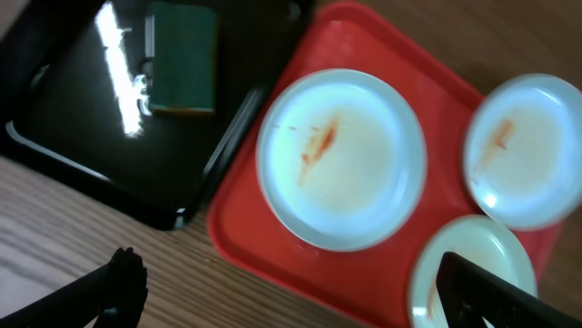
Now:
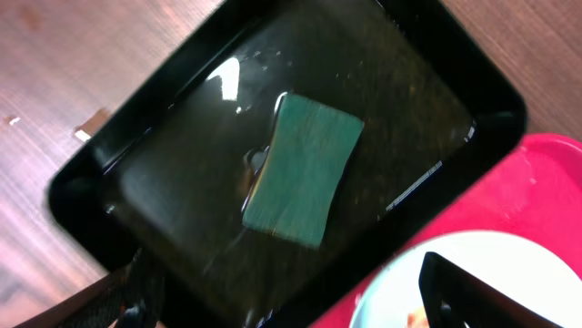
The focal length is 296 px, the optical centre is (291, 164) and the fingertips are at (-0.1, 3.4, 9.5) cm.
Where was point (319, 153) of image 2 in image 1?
[188, 39]
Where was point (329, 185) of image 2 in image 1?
[204, 60]
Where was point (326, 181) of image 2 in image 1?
[200, 56]
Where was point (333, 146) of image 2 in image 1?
[197, 31]
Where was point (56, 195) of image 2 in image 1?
out of view
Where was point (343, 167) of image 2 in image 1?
[210, 45]
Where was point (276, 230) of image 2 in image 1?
[176, 107]
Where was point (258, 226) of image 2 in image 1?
[161, 105]
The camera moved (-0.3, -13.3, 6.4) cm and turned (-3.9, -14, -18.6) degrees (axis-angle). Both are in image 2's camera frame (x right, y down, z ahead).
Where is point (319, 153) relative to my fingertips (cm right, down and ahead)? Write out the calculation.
Match in image 1: (188, 39)
Lens distortion: small
Without the rotation = (188, 39) rotated by (3.9, 14, 18.6) degrees = (308, 5)
Disparity in y = 5 - 153 = -148 px
Pixels from centre = 5 - 164 = -159 px
Depth = (focal length * move down - pixels from centre * move ahead) / disparity = (296 * (-13.3) - (-159) * 6.4) / (-148) = (-3936.8 - (-1017.6)) / (-148) = -2919.2 / (-148) = 19.7 cm
Right of the camera = (x - centre x) * depth / focal length = (319 - 291) * 19.7 / 296 = 1.9 cm
Down from the camera = (y - centre y) * depth / focal length = (153 - 164) * 19.7 / 296 = -0.7 cm
From the fingertips = (right, down, depth) - fingertips = (1.9, -0.7, 19.7) - (-0.1, 3.4, 9.5) = (2.0, -4.1, 10.2) cm
If I closed now, would that point be between the fingertips? no
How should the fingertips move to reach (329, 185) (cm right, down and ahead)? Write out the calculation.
Match in image 1: (204, 60)
Lens distortion: small
Without the rotation = (204, 60) rotated by (3.9, 14, 18.6) degrees = (317, 29)
Disparity in y = 29 - 185 = -156 px
Pixels from centre = 29 - 164 = -135 px
Depth = (focal length * move down - pixels from centre * move ahead) / disparity = (296 * (-13.3) - (-135) * 6.4) / (-156) = (-3936.8 - (-864)) / (-156) = -3072.8 / (-156) = 19.7 cm
Right of the camera = (x - centre x) * depth / focal length = (329 - 291) * 19.7 / 296 = 2.5 cm
Down from the camera = (y - centre y) * depth / focal length = (185 - 164) * 19.7 / 296 = 1.4 cm
From the fingertips = (right, down, depth) - fingertips = (2.5, 1.4, 19.7) - (-0.1, 3.4, 9.5) = (2.6, -2.0, 10.2) cm
If I closed now, would that point be between the fingertips? no
